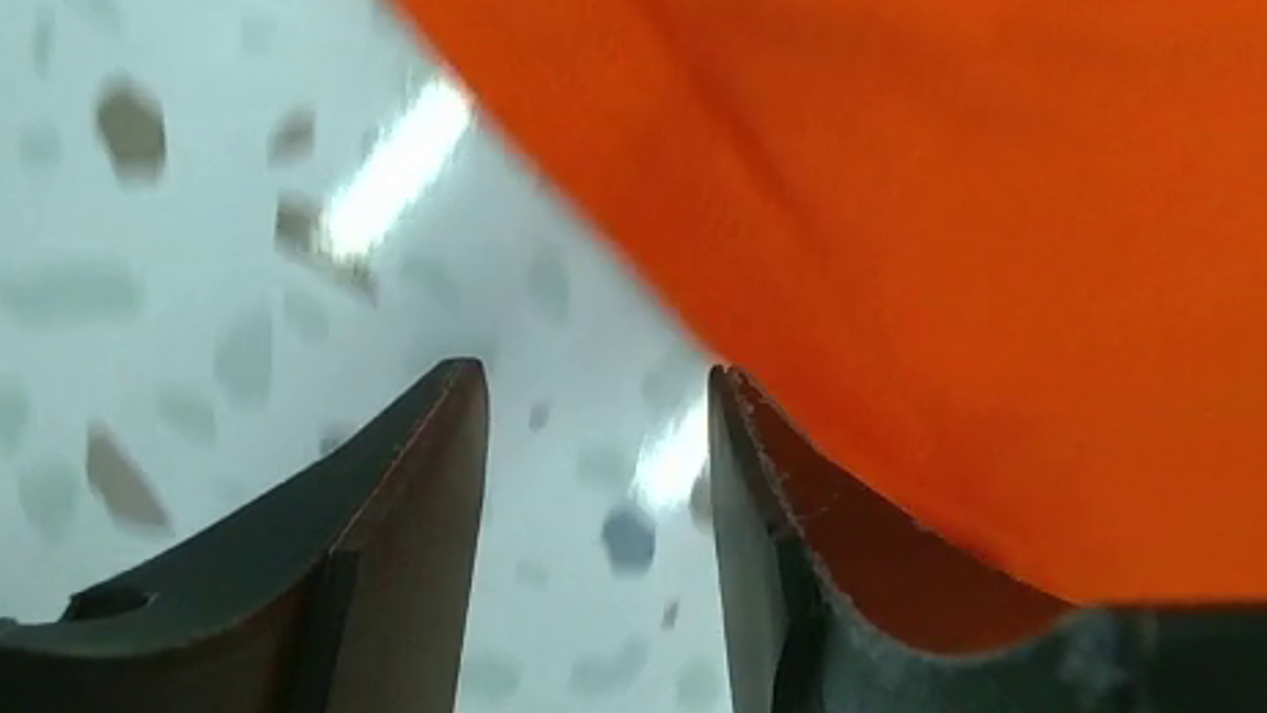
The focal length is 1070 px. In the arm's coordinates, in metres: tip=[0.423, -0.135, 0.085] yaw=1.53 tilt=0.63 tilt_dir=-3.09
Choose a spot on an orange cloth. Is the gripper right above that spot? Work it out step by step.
Orange cloth: pixel (994, 9)
Going straight down, the gripper lands at: (633, 250)
Offset right in the picture ≈ 0.070 m
Offset up in the picture ≈ 0.049 m
Picture right, in the arm's axes = (cos(yaw), sin(yaw)) = (cos(1.53), sin(1.53)) = (0.041, 0.999)
Picture up, in the arm's axes = (-sin(yaw), cos(yaw)) = (-0.999, 0.041)
Move = offset right × picture right + offset up × picture up = 0.070 × (0.041, 0.999) + 0.049 × (-0.999, 0.041) = (-0.046, 0.072) m
Target = tip + move = (0.423, -0.135) + (-0.046, 0.072) = (0.377, -0.063) m
Length of the move = √((-0.046)² + 0.072²) = 0.085 m
Lined up (within 0.02 m)? 0.085 ≥ 0.02, so no
